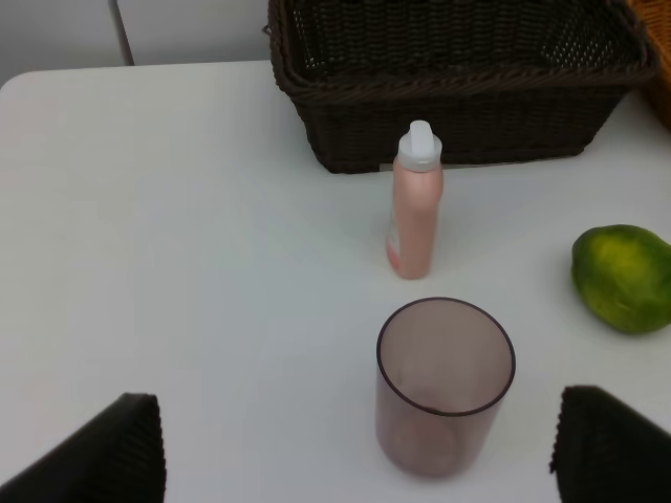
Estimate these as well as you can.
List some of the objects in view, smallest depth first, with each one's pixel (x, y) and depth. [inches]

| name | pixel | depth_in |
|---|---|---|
| translucent purple cup | [447, 368] | 14.8 |
| pink bottle | [417, 169] | 16.0 |
| green fruit | [623, 272] | 16.2 |
| dark brown wicker basket | [497, 81] | 18.3 |

